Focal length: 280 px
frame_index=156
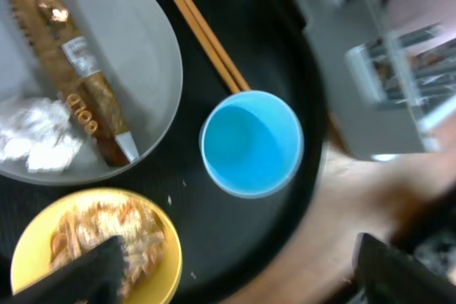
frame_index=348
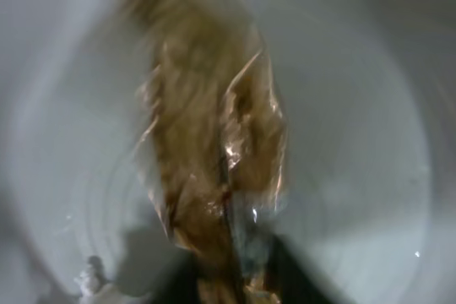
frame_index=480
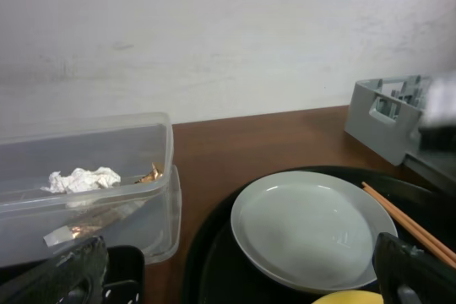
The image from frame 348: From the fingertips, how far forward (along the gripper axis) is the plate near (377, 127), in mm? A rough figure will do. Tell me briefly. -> Looks like 14 mm.
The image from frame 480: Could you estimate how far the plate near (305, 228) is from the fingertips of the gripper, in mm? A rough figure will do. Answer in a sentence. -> It measures 256 mm.
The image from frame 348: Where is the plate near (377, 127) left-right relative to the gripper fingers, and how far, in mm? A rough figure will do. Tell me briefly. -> For the plate near (377, 127): 45 mm right.
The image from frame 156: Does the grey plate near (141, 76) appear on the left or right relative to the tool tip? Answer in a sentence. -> Pretty sure it's left.
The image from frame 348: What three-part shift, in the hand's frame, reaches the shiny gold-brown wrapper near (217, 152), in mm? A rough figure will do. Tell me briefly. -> 7 mm left, 34 mm up and 8 mm forward.
